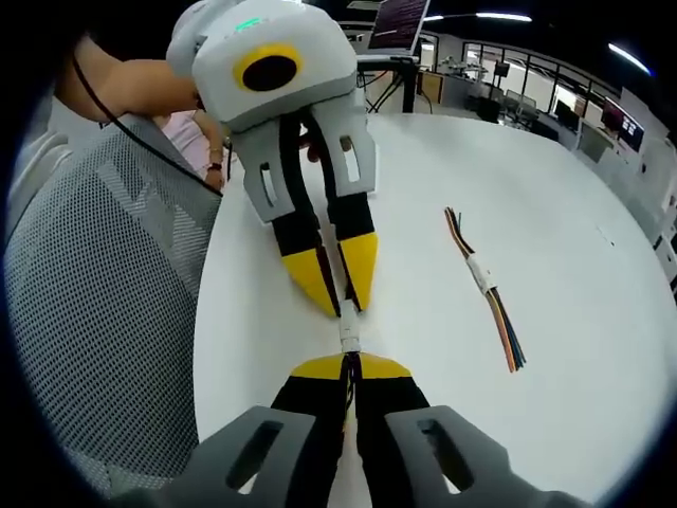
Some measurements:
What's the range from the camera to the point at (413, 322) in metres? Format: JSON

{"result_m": 0.139}

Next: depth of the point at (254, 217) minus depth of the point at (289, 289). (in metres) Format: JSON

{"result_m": 0.054}

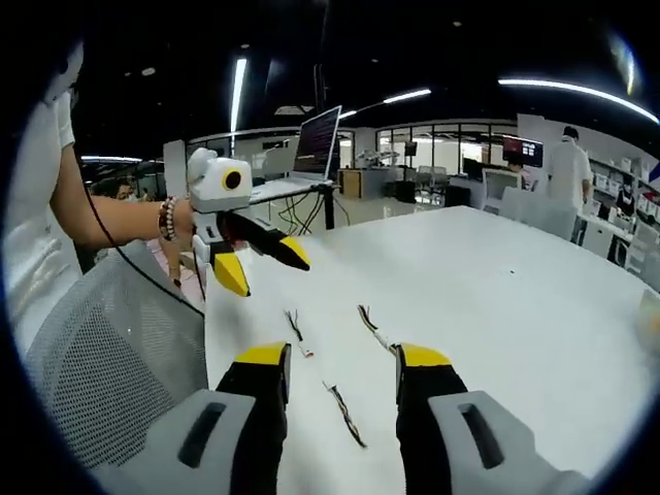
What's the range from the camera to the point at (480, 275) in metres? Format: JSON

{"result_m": 0.394}

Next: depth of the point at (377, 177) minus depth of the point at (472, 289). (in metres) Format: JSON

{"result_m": 4.350}

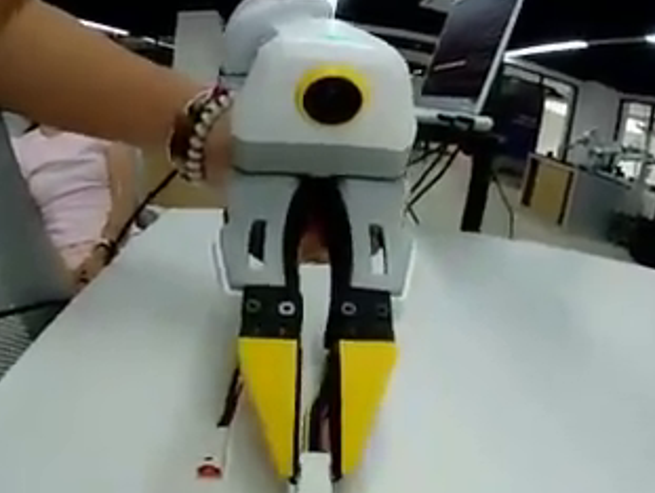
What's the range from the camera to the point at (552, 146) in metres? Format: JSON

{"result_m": 5.528}

